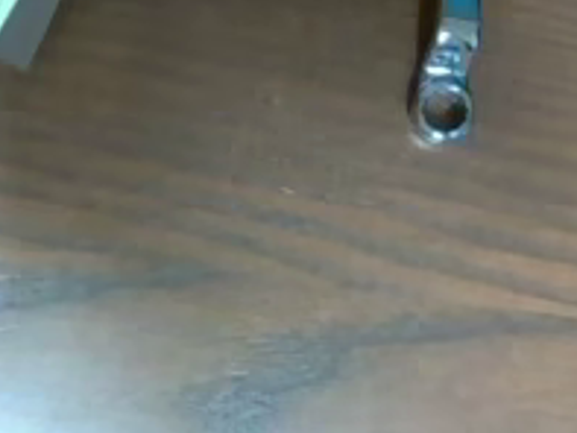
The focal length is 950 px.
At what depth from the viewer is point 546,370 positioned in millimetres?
253

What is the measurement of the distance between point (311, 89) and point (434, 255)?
5.3 cm

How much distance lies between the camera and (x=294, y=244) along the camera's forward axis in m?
0.242

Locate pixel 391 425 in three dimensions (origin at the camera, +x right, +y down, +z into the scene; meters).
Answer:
(0.026, 0.053, 0.247)

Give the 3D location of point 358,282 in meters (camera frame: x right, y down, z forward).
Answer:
(0.017, 0.016, 0.245)

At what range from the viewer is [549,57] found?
0.827 ft

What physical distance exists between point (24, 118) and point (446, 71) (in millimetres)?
105

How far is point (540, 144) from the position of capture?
0.252 m

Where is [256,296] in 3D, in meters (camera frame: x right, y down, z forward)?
(-0.008, 0.020, 0.240)

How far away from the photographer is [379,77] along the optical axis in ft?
0.803

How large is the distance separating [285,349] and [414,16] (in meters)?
0.092

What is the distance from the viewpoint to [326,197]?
24.3cm

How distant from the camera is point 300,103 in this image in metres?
0.241

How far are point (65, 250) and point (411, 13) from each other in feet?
0.350

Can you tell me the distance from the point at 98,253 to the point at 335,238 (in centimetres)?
6.0

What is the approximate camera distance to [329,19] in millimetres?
242

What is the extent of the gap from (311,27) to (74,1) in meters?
0.060

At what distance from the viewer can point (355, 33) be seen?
0.799 ft
